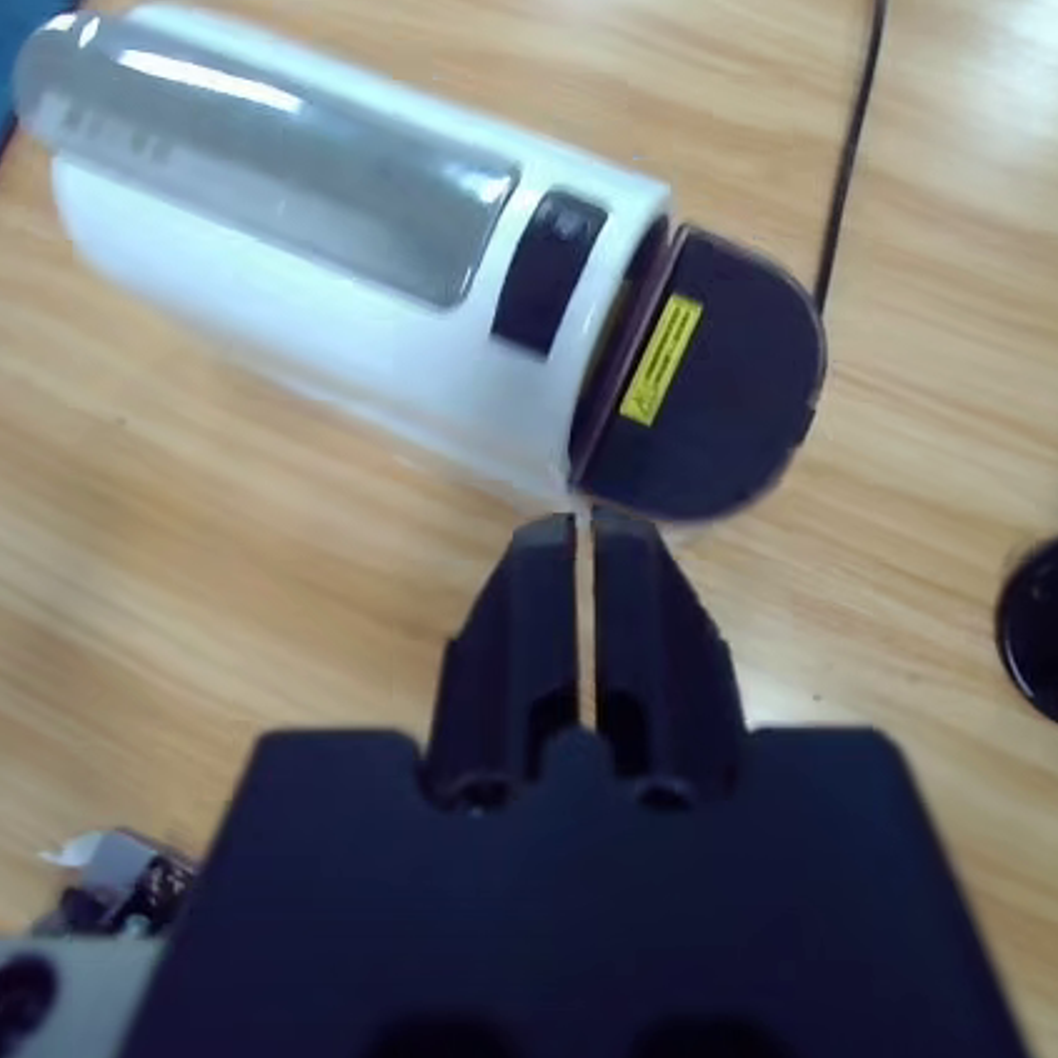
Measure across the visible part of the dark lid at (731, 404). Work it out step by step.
Physical size ≈ 7.2 cm
Edge pixels: (622, 349), (801, 439)
Apparent size = √((801 - 622)² + (439 - 349)²) = 200 px
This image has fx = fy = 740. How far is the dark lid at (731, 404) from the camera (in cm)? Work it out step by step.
Depth = focal length · physical size / apparent size = 740 · 7.2 / 200 = 26.6 cm
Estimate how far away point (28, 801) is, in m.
0.453
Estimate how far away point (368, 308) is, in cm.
23.1
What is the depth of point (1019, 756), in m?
0.411
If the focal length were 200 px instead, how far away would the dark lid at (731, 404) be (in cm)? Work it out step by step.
Depth = focal length · physical size / apparent size = 200 · 7.2 / 200 = 7.2 cm
